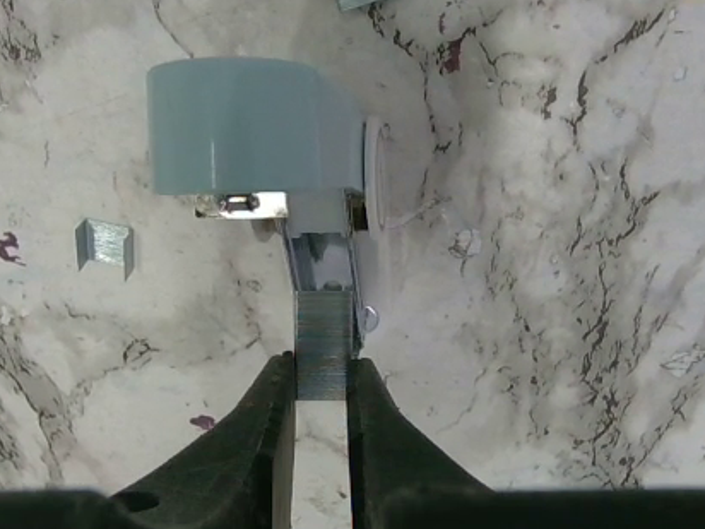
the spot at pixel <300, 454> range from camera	21.8 centimetres
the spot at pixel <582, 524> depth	3.2 centimetres
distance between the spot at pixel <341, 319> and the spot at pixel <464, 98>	5.5 centimetres
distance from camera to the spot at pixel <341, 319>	15.0 centimetres
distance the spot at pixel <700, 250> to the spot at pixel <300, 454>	13.3 centimetres
